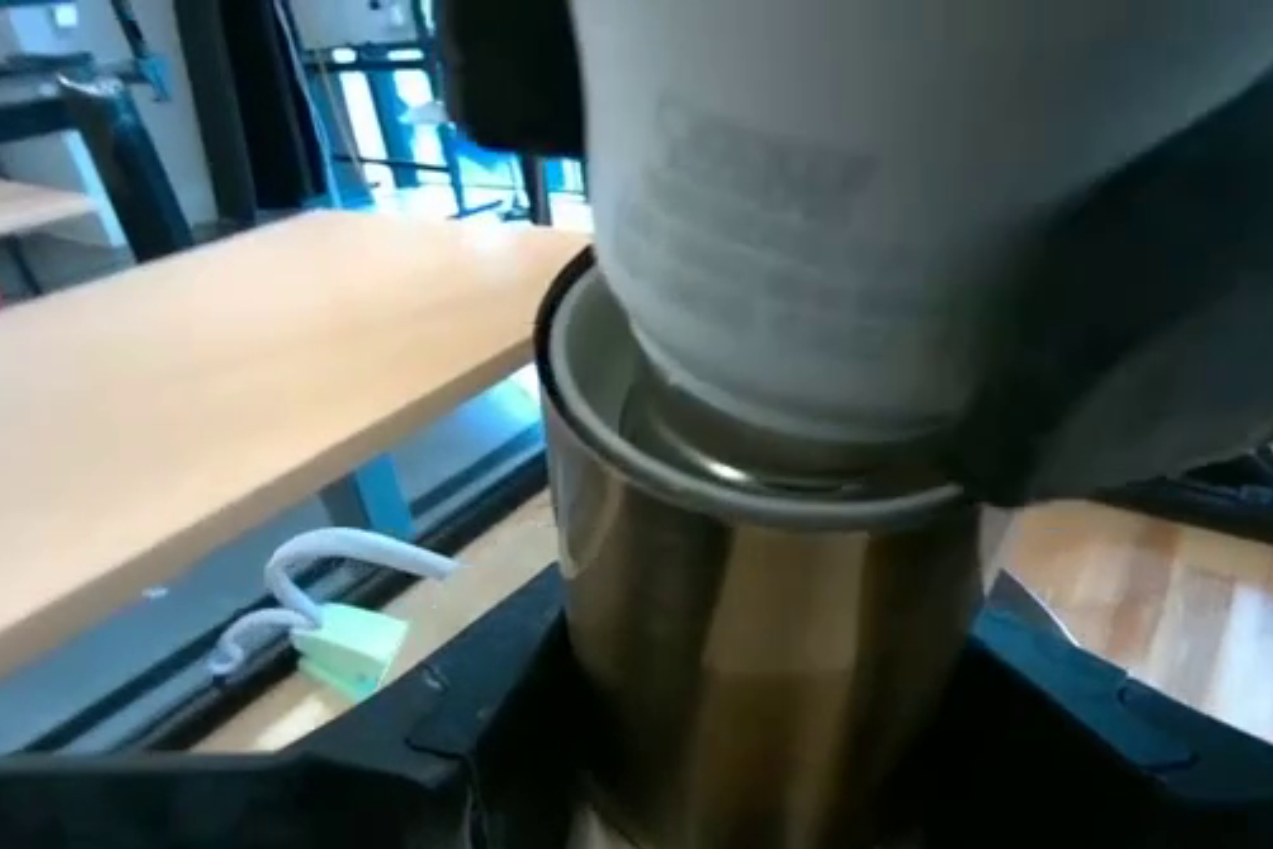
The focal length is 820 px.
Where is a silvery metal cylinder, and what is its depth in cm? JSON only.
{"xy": [772, 604], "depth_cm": 6.4}
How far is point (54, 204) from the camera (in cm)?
191.5
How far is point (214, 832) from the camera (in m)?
0.036
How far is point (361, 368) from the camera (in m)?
0.710
